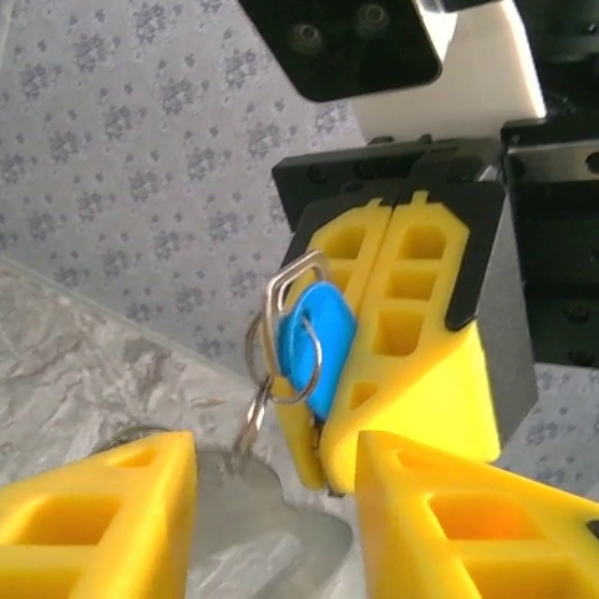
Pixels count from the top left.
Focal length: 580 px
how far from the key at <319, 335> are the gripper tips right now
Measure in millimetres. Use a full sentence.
The key at <319, 335> sits 28 mm from the gripper's fingertips.

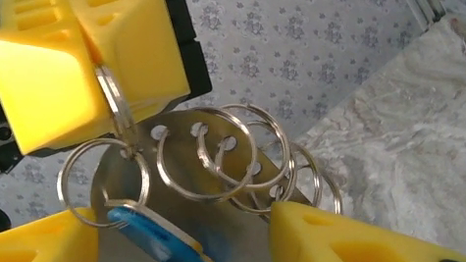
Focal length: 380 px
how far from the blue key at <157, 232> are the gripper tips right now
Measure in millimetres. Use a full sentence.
The blue key at <157, 232> sits 7 mm from the gripper's fingertips.

